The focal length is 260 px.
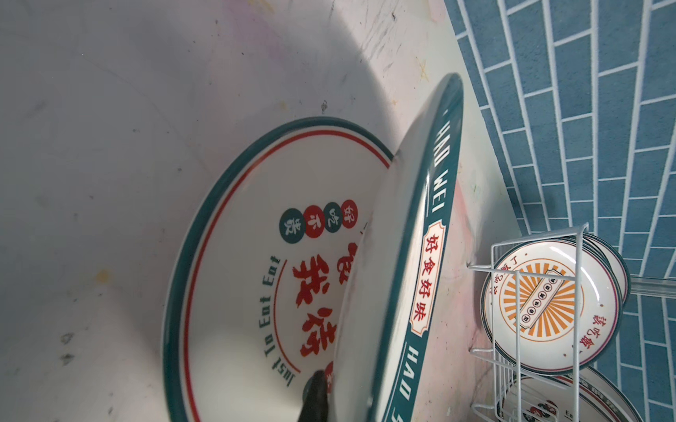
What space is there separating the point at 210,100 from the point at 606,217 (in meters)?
0.765

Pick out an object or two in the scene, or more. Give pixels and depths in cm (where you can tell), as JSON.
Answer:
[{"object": "sunburst plate", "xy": [547, 301], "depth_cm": 36.1}, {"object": "green-rimmed white plate", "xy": [427, 256]}]

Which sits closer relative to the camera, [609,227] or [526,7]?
[526,7]

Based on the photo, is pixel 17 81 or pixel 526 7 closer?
pixel 17 81

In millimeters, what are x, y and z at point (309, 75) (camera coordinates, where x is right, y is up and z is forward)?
(-18, 80, 174)

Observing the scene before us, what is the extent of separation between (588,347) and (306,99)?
1.572 feet

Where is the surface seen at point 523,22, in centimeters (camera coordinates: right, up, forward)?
(23.5, 22.3, 35.7)

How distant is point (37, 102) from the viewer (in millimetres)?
87

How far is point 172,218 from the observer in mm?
112

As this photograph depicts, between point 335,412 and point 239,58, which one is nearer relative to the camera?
point 335,412

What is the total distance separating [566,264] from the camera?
0.355 metres

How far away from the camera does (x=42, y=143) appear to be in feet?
0.285

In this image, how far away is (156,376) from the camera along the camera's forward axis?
0.341 feet

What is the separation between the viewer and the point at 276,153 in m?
0.138

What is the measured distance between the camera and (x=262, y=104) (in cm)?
14.8

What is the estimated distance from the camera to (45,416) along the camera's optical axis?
0.266 ft

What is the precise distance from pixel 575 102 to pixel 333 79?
423 mm

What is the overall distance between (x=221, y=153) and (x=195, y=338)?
0.079 metres
